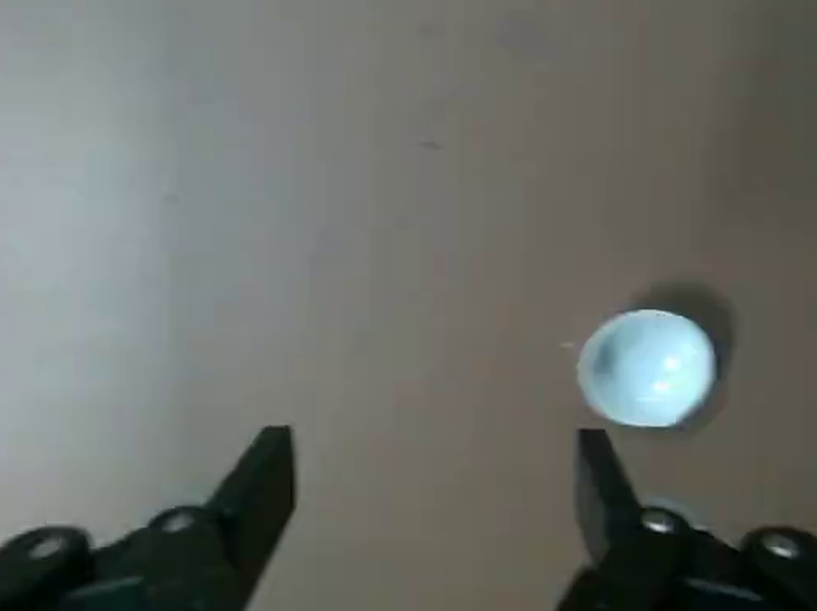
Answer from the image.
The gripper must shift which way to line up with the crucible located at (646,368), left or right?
right
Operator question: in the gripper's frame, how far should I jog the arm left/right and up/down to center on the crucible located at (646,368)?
0.099 m right; 0.038 m down
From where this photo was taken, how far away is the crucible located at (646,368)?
0.327 m
